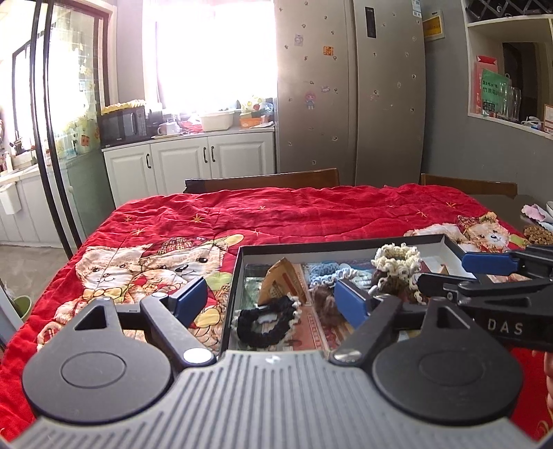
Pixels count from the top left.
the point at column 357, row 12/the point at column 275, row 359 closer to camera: the point at column 275, row 359
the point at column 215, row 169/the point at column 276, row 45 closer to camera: the point at column 276, row 45
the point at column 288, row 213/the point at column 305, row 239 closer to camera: the point at column 305, row 239
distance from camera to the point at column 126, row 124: 160.6 cm
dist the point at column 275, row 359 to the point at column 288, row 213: 44.7 cm
